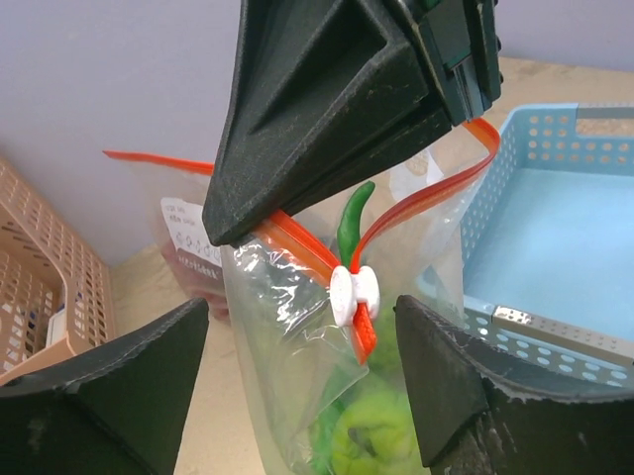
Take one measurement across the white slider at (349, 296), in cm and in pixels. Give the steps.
Actual size ~ 1.3 cm
Edge pixels: (330, 296), (379, 296)
Size in the image = 379 - 330 = 49 px
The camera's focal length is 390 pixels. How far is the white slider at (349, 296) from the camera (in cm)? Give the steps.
Distance = focal length * actual size / size in the image = 390 * 1.3 / 49 = 10.3 cm
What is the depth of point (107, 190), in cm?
58.6
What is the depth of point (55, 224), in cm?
53.5
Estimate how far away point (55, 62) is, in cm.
49.2
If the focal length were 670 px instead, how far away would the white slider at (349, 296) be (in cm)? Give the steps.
Distance = focal length * actual size / size in the image = 670 * 1.3 / 49 = 17.8 cm
